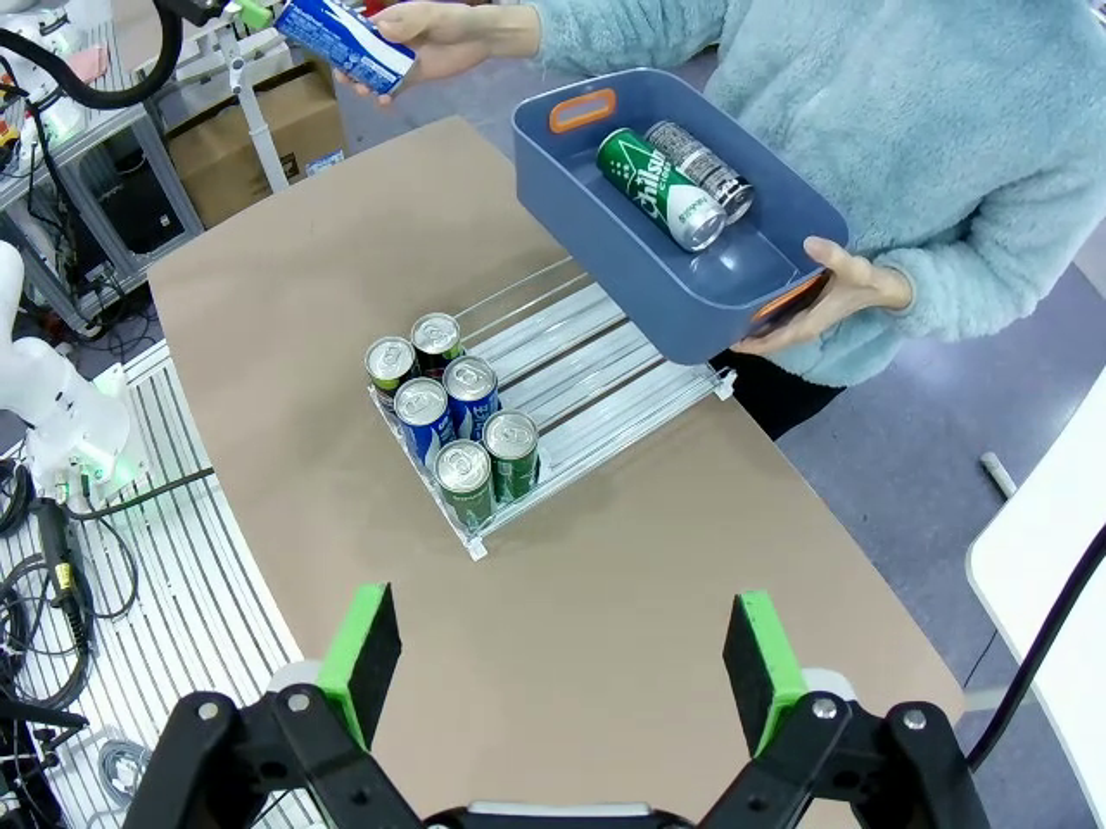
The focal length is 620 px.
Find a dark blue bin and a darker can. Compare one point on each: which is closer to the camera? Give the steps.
Dark blue bin: at (693, 303), depth: about 42.7 cm
Darker can: at (436, 335), depth: about 63.7 cm
Comparison: 42.7 < 63.7
Closer: dark blue bin
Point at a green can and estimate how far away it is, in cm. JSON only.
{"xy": [681, 208], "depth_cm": 50.6}
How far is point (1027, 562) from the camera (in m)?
0.683
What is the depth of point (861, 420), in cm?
179.0
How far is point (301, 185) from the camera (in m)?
0.901
